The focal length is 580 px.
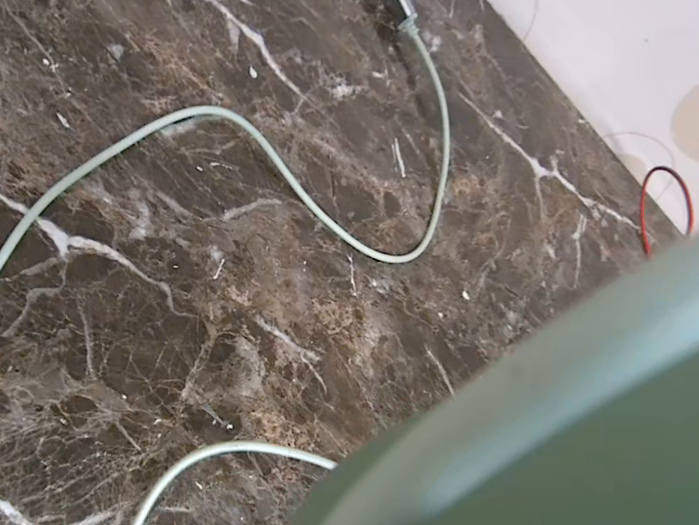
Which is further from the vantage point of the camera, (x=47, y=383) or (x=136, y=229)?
(x=136, y=229)

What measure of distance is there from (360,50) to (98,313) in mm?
253

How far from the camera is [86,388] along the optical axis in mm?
253

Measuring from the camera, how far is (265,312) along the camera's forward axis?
0.322m

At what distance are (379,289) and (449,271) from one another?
0.070 meters

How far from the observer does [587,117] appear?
23.46 inches

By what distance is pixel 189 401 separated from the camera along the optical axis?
0.283 metres

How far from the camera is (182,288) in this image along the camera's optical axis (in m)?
0.295

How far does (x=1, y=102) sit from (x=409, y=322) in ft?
0.866

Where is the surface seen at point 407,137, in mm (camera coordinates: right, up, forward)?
(37, 81, 428)

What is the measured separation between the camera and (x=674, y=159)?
0.608 m

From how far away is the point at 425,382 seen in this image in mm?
389

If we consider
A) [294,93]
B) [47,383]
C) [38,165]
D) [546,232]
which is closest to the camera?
[47,383]

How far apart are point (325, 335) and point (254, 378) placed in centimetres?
5.6

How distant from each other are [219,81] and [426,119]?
16.8cm

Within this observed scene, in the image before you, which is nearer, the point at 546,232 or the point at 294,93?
the point at 294,93

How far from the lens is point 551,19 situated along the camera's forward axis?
1.764 feet

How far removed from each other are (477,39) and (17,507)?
456 mm

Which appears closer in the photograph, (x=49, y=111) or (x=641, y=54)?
(x=49, y=111)

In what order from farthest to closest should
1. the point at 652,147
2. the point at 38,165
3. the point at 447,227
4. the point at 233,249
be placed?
the point at 652,147
the point at 447,227
the point at 233,249
the point at 38,165

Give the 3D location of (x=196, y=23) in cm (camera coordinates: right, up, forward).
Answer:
(-9.1, 12.7, 33.8)

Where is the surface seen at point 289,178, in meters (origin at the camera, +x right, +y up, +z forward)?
(-0.039, 0.045, 0.350)

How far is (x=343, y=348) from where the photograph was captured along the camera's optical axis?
35.3 cm
